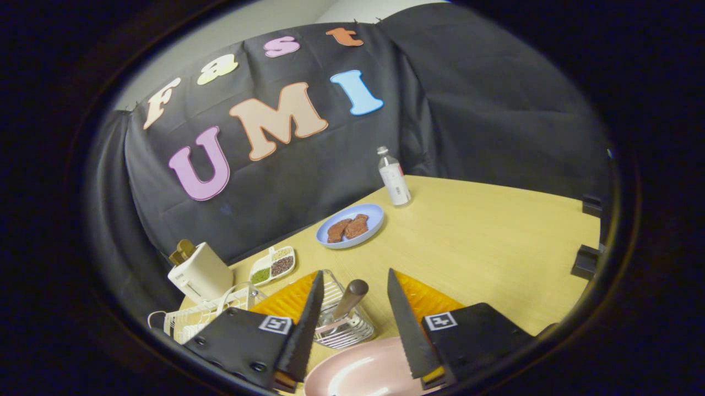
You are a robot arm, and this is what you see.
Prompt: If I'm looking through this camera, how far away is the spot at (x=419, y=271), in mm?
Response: Close to 279 mm.

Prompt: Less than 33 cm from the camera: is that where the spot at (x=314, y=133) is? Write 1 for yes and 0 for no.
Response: 0

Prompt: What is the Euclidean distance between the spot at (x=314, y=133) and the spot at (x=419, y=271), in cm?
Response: My estimate is 70.0 cm.

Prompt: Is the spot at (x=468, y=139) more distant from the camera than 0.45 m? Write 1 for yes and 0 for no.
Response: 1

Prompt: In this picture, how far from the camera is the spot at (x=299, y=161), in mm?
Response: 701 mm.

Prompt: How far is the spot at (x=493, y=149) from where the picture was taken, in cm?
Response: About 67.5 cm.

